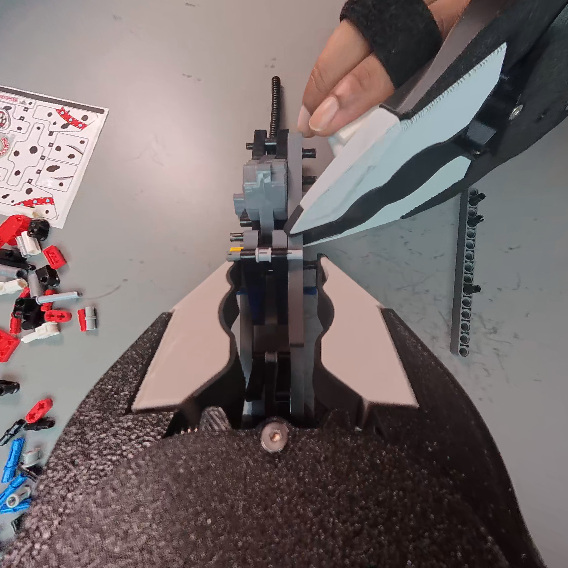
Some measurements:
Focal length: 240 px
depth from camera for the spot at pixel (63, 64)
0.204 m or so.
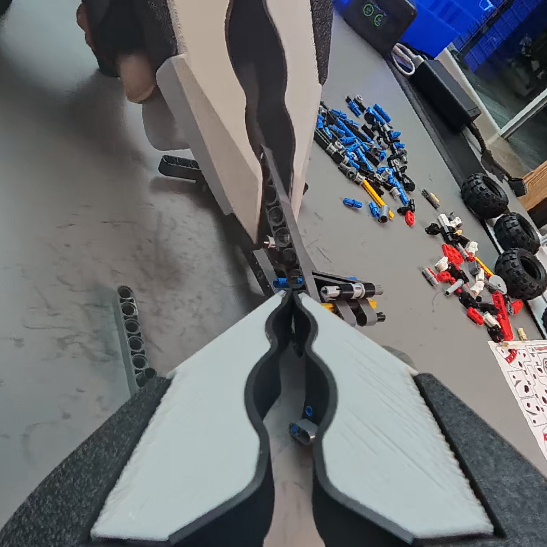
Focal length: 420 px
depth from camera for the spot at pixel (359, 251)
0.311 m or so.
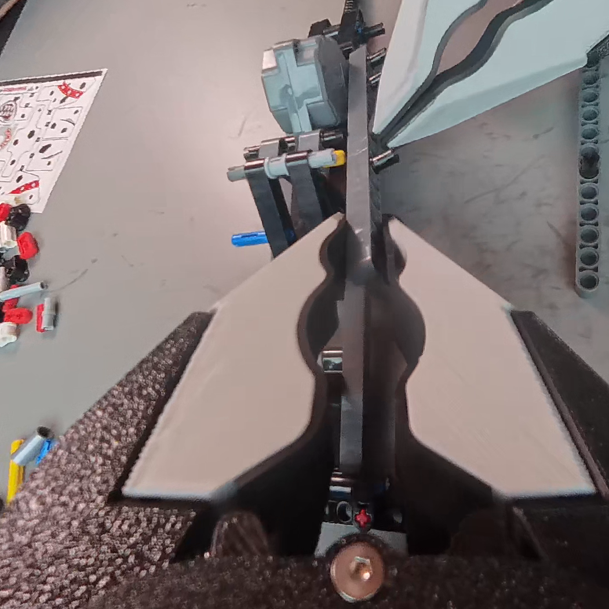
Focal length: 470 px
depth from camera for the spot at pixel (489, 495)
0.063 m or so.
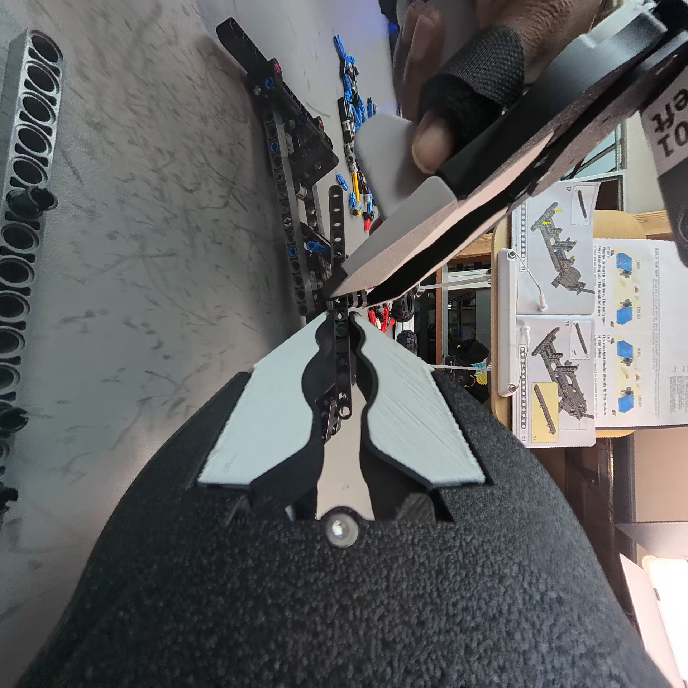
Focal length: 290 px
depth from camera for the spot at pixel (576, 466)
3.856 m or so.
